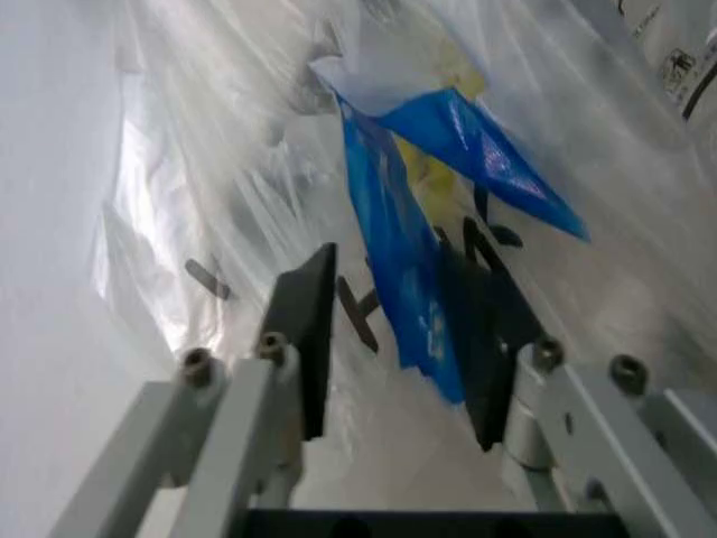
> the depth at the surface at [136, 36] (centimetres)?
18.7
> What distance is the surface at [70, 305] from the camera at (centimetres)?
17.1
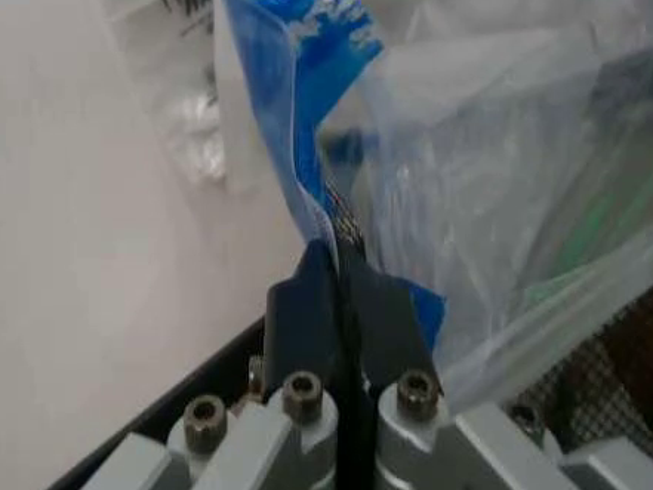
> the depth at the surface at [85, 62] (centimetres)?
39.4
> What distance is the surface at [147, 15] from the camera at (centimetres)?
40.1
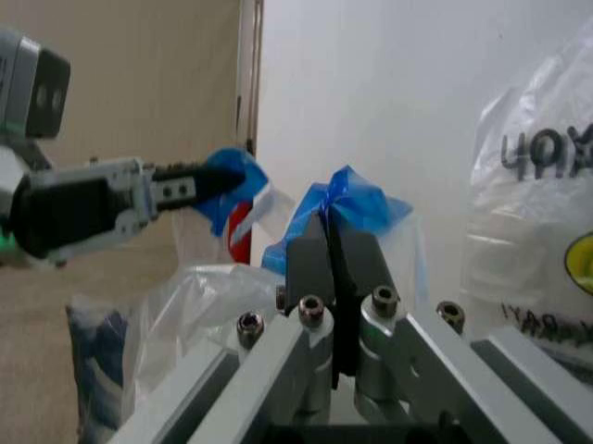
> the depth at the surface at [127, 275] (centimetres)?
150.2
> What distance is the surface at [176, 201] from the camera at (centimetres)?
20.5
